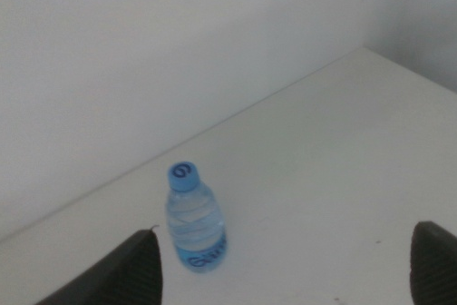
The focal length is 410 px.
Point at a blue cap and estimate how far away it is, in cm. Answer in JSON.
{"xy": [182, 173], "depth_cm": 43.6}
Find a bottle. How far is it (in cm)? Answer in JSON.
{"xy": [192, 209], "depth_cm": 45.3}
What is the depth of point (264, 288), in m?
0.524
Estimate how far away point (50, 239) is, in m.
0.599
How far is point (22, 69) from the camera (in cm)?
48.4
